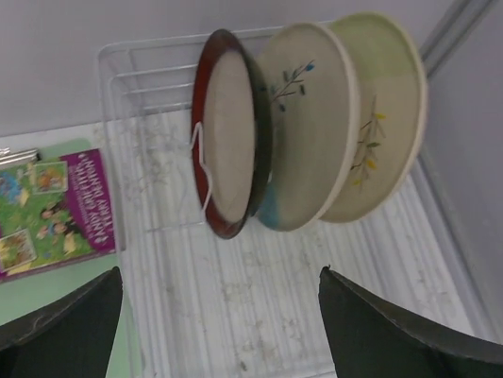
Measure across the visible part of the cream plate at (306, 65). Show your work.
True size ~ 18.4 cm
Opposite edges: (308, 24), (308, 222)
Apparent size = 222 - 24 = 198 px
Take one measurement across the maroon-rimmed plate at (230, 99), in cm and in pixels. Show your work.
True size ~ 18.2 cm
Opposite edges: (231, 33), (231, 237)
Apparent size = 237 - 33 = 204 px
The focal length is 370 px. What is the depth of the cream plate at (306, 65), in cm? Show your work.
Distance from the camera = focal length * true size / apparent size = 370 * 18.4 / 198 = 34.4 cm
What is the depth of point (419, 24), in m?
0.459
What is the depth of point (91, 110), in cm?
47.8
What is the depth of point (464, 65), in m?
0.461
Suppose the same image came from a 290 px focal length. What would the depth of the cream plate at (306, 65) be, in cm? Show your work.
Distance from the camera = focal length * true size / apparent size = 290 * 18.4 / 198 = 26.9 cm
